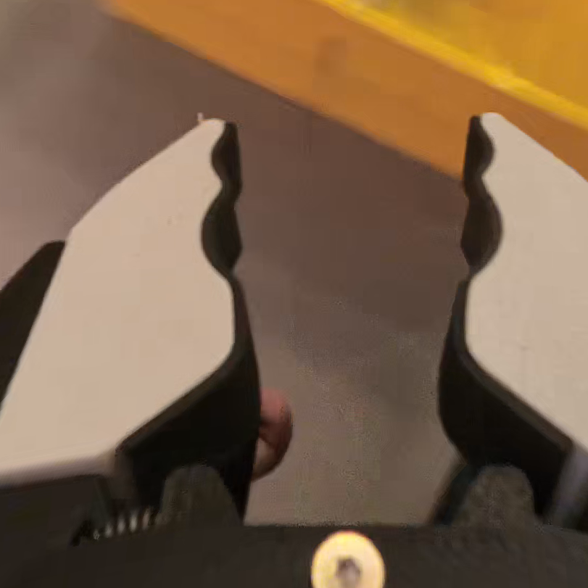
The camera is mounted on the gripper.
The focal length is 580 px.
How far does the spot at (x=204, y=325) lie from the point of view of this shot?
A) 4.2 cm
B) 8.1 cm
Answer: B
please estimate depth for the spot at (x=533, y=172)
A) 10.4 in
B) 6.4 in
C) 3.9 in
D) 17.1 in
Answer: C
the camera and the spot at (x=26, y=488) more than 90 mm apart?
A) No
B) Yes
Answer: A
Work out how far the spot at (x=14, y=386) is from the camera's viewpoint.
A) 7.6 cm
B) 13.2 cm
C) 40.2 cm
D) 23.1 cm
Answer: A
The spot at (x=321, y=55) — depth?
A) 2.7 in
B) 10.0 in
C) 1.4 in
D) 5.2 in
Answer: B
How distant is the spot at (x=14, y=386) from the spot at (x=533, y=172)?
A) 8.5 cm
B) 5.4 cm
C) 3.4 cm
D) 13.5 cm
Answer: A
